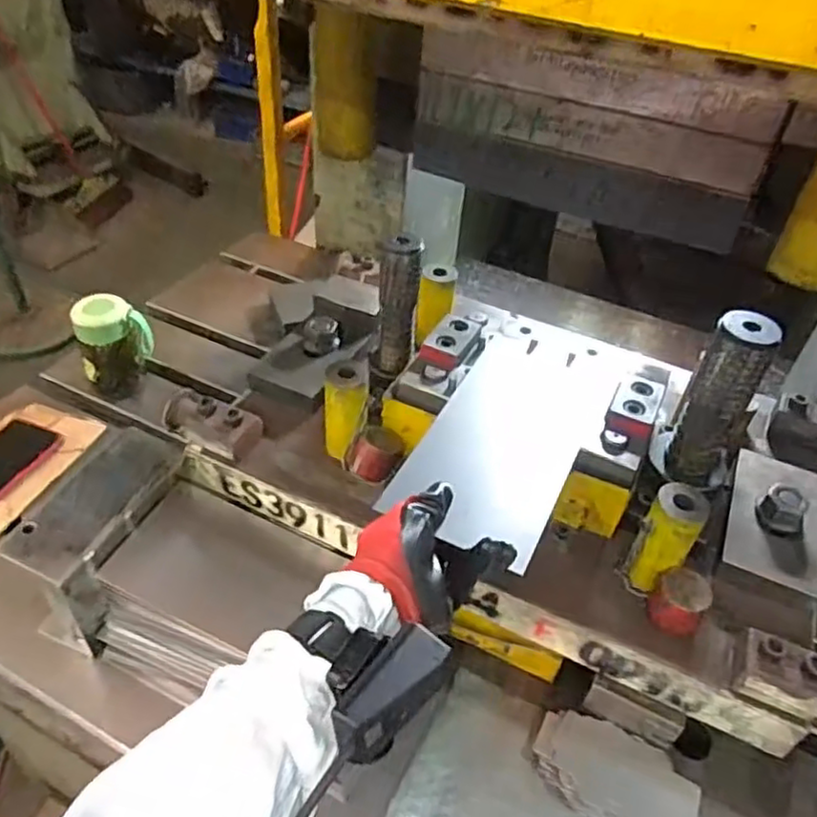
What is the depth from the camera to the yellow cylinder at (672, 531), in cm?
55.4
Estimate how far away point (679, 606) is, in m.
0.524
